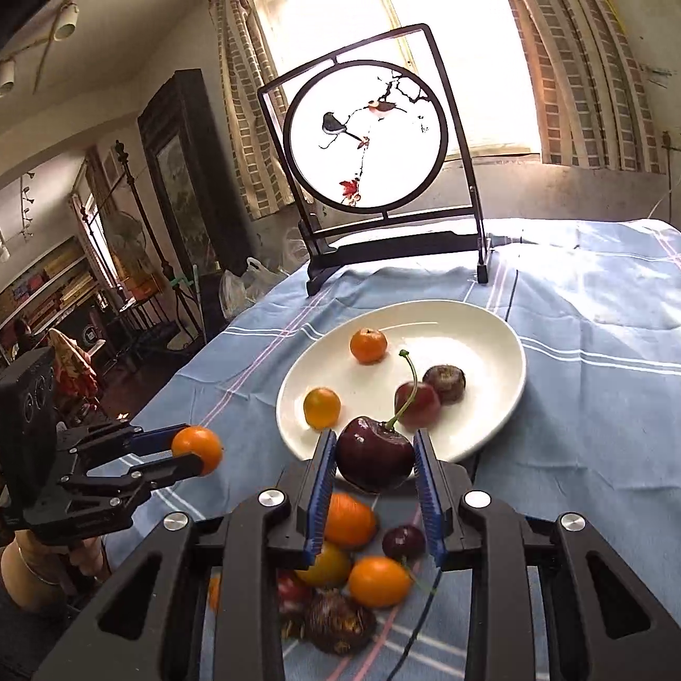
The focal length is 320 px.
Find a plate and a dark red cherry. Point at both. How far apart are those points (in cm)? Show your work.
Plate: pixel (500, 336), depth ≈ 32.3 cm
Dark red cherry: pixel (375, 461), depth ≈ 11.1 cm
Difference in the image plane ≈ 14.4 cm
Depth difference = 32.3 - 11.1 = 21.2 cm
Distance = √(difference in the image plane² + depth difference²) = √(14.4² + 21.2²) = 25.6 cm
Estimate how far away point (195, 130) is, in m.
1.185
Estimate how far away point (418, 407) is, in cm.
27.2
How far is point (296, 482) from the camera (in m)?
0.090
